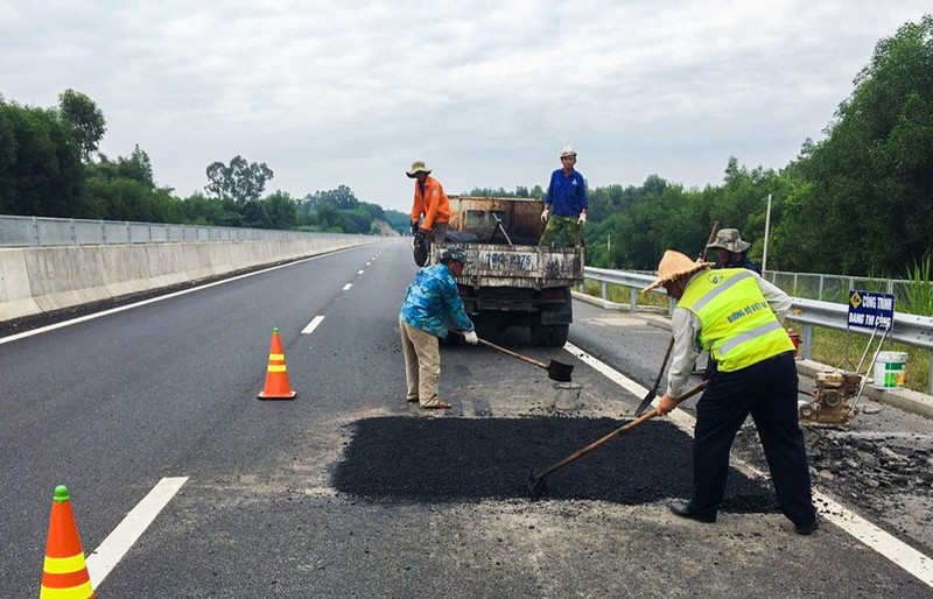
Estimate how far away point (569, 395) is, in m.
6.250
